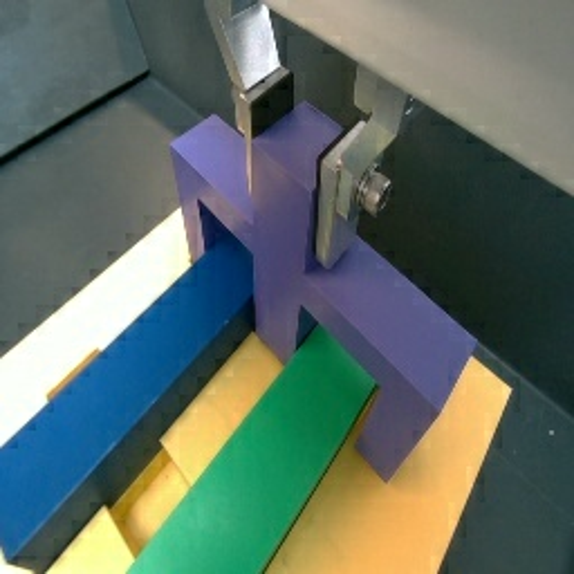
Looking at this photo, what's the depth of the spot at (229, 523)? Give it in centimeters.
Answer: 14.3 cm
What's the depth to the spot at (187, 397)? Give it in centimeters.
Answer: 18.8 cm
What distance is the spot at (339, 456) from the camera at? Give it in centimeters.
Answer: 18.3 cm
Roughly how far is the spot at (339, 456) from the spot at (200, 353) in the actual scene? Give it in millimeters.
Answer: 83 mm
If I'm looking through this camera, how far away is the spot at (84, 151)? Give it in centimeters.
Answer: 37.7 cm
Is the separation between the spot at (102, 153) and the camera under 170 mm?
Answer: No
